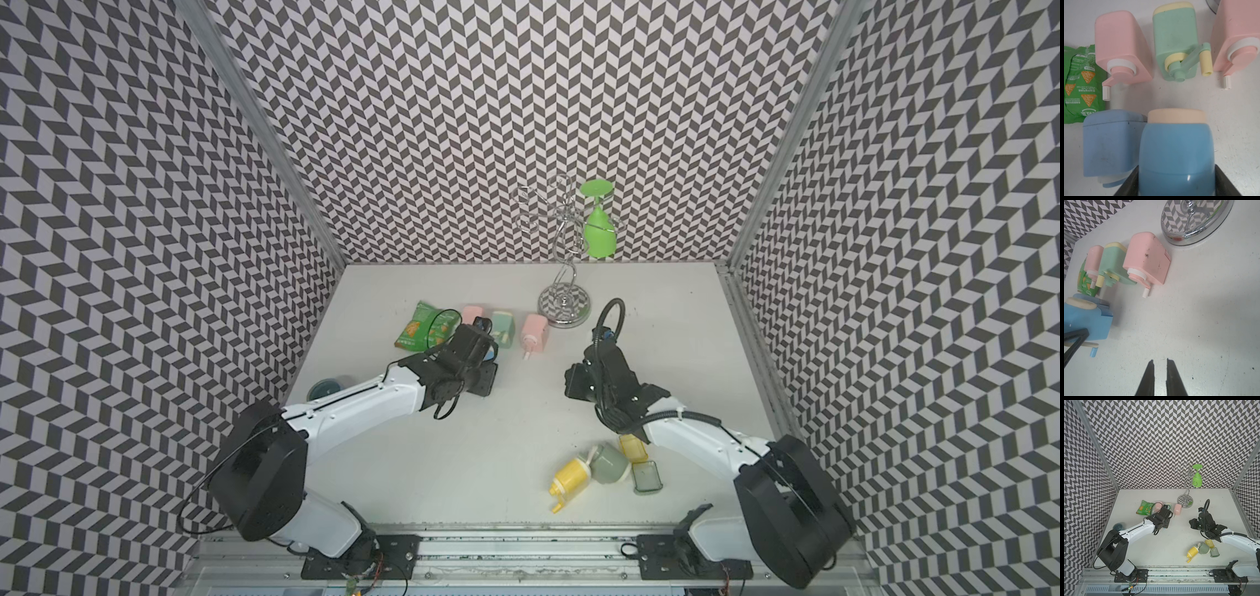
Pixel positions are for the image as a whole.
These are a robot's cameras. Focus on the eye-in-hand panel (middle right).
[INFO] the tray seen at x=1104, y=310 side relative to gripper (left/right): left
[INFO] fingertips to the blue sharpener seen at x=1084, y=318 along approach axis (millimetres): 107
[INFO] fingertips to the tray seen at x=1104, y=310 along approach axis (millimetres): 145
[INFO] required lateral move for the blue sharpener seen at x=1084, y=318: left
